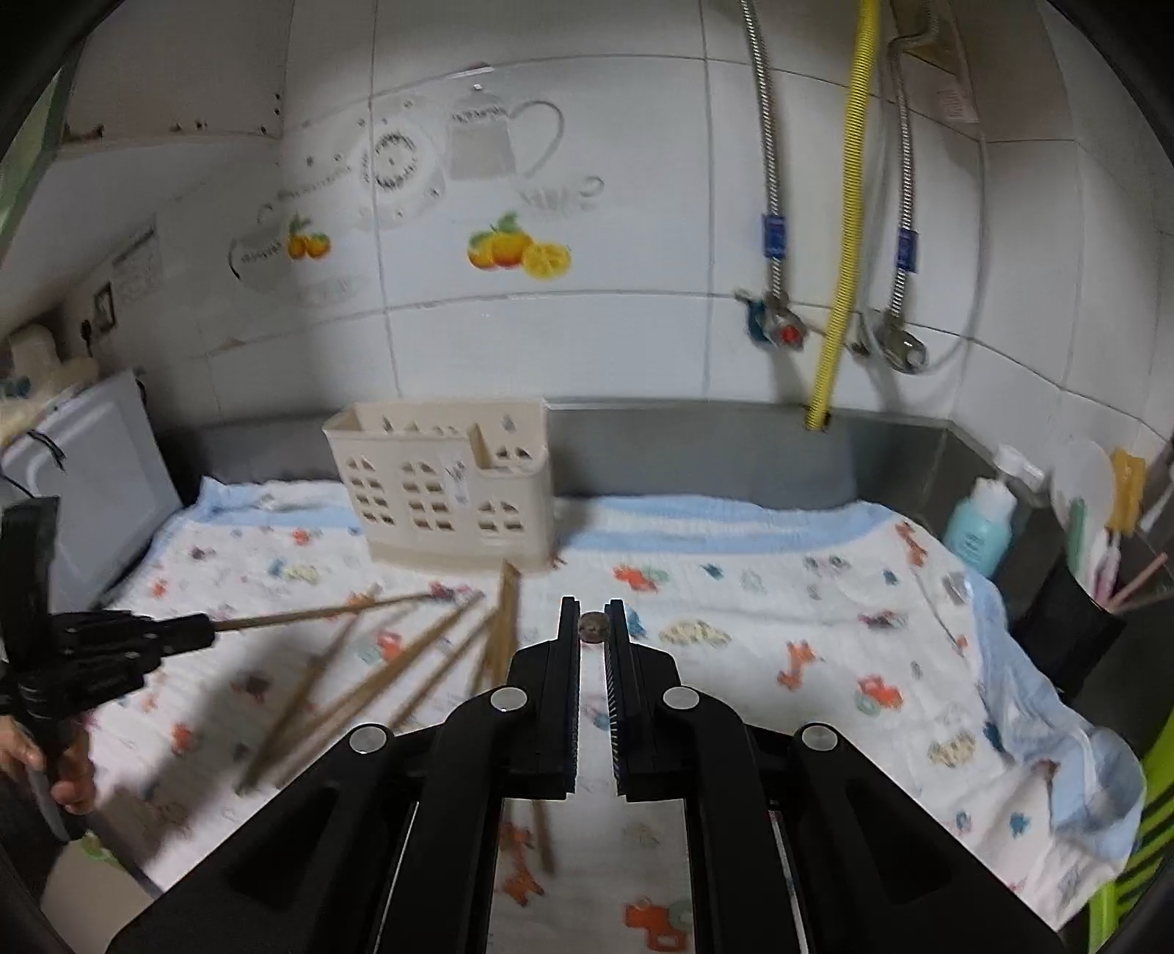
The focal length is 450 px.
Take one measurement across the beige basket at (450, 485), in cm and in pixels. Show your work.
Physical size ≈ 15.1 cm
Edge pixels: (438, 402), (439, 568)
Size in pixels = √((439 - 438)² + (568 - 402)²) = 166 px
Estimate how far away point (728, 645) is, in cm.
32.2
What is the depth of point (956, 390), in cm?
39.4
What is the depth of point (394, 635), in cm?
33.9
